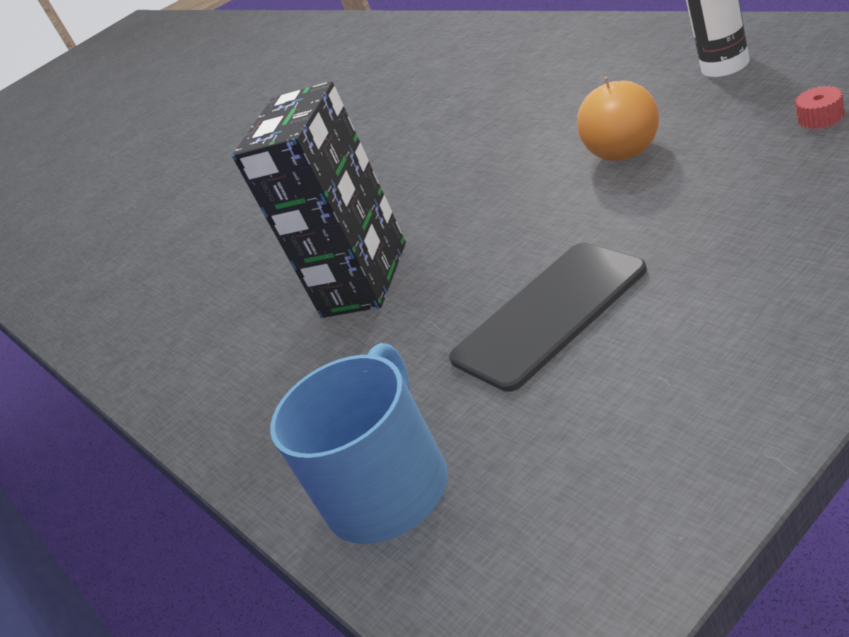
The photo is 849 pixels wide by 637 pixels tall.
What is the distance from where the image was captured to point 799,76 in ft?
2.729

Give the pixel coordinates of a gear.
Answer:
[820, 107]

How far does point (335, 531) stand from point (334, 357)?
7.66 inches

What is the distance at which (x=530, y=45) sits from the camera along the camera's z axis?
1.117 meters

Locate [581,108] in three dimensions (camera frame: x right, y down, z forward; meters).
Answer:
(0.137, -0.183, 0.813)

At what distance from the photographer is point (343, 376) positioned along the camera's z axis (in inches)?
23.97

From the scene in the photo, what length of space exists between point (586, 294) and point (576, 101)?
342 millimetres

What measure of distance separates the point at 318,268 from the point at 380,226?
0.074 m

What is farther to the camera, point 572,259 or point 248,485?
point 572,259

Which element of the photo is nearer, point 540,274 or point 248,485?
point 248,485

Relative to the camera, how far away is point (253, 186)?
2.398 ft

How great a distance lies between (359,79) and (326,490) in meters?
0.808

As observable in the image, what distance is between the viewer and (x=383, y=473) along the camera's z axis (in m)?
0.550

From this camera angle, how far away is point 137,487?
6.011 feet

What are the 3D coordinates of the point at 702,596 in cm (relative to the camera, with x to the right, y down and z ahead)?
(14.0, 14.0, 46.9)

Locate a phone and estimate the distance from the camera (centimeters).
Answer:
(546, 316), 68.1 centimeters

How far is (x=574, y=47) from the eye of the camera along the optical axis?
106.6cm

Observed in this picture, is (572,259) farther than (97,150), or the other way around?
(97,150)

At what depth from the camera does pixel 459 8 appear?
11.091ft
